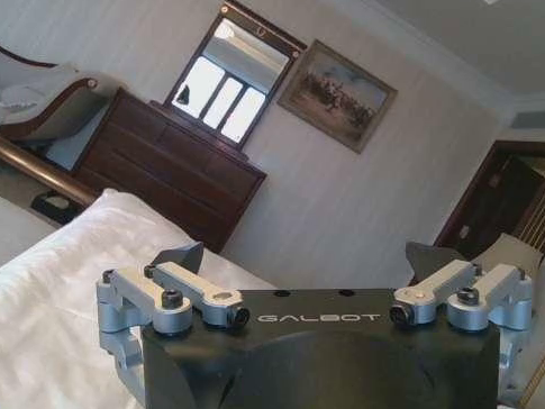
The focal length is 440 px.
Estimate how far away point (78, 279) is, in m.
0.880
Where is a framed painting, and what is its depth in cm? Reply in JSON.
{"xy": [338, 94], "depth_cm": 354.3}
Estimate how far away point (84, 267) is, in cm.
94.0
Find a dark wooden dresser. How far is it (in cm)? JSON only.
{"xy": [169, 170], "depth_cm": 299.0}
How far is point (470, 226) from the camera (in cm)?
353.7
